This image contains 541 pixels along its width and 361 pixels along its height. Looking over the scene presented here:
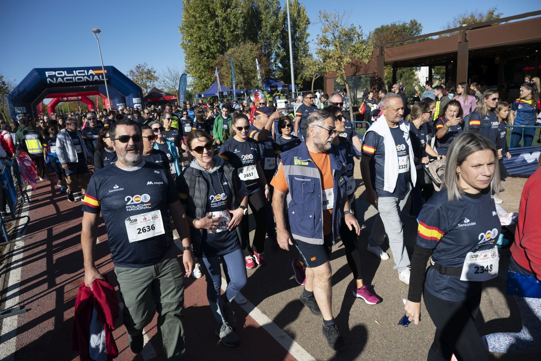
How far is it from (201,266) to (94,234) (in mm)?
1056

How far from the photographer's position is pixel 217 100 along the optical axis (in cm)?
4031

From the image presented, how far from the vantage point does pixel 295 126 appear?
26.8 feet

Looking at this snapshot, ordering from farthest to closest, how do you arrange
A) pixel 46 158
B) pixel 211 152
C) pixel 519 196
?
1. pixel 46 158
2. pixel 519 196
3. pixel 211 152

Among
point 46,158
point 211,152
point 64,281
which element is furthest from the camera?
point 46,158

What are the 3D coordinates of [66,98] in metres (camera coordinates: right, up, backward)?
(-24.41, 9.80, -41.09)

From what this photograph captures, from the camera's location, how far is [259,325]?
11.9ft

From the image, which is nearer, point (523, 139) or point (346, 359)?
point (346, 359)

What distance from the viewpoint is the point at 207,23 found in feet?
128

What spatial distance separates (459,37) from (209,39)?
1158 inches

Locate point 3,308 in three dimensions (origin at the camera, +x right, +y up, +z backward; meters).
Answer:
(-3.53, -1.69, -4.54)

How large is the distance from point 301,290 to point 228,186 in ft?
5.68

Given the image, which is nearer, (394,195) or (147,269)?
(147,269)

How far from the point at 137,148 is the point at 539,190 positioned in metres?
2.92

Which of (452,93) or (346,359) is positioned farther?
(452,93)

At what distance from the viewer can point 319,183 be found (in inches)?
122

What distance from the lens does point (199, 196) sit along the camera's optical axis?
3.22 metres

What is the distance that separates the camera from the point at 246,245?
4.82 m

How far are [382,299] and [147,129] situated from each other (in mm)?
3749

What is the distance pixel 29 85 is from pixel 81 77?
3618 millimetres

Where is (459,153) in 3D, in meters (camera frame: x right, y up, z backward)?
(1.24, 0.18, -2.24)

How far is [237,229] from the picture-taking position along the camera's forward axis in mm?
3418

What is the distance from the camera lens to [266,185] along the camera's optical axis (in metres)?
5.05
